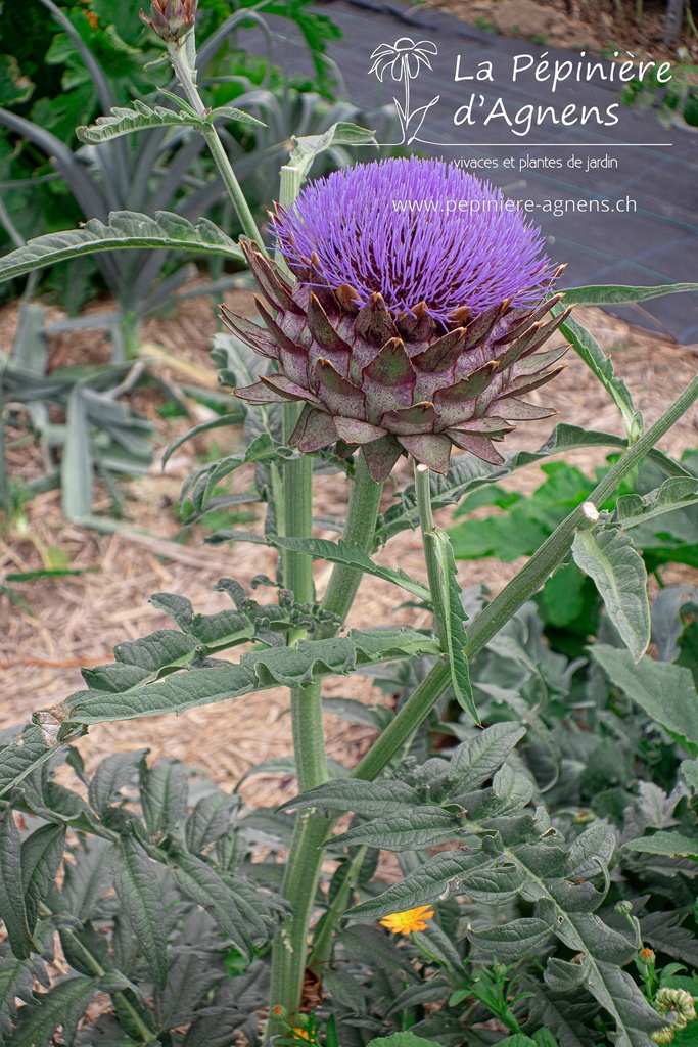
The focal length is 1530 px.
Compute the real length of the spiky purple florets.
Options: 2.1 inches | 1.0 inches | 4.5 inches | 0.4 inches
4.5 inches
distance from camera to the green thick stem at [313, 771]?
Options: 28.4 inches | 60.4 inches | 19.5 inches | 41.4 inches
28.4 inches
